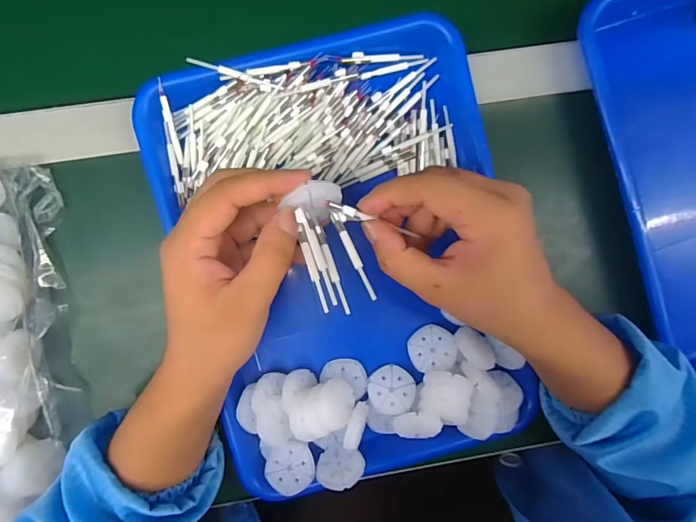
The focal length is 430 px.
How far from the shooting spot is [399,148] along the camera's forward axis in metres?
0.338

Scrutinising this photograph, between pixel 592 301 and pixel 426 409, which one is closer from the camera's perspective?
pixel 426 409

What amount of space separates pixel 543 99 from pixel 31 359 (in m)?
0.456

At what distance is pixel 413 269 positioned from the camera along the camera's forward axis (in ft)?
0.848

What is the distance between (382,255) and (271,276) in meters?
0.069

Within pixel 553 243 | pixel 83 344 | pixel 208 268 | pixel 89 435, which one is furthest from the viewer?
pixel 553 243

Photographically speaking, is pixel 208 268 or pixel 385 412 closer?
pixel 208 268

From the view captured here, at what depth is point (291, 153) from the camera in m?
0.330

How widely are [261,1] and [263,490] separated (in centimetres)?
74.8

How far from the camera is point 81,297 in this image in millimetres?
337

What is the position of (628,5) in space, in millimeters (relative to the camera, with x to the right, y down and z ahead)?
(221, -201, 351)

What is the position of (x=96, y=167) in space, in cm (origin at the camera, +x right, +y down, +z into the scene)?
(-20.3, -7.5, 34.2)

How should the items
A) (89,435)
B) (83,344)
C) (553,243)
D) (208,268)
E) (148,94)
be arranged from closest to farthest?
(208,268), (89,435), (148,94), (83,344), (553,243)

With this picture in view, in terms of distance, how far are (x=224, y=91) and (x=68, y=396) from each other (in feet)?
0.881

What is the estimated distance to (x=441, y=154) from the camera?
34.8cm

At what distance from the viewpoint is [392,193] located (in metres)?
0.248

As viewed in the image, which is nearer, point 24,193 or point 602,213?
point 24,193

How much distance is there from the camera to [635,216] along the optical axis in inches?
13.62

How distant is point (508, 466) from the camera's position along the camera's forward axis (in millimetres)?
390

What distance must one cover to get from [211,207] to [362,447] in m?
0.225

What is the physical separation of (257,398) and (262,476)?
66 millimetres

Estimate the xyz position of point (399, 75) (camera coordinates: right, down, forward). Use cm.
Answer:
(4.0, -14.4, 34.0)

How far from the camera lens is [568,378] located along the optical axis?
29.0 centimetres
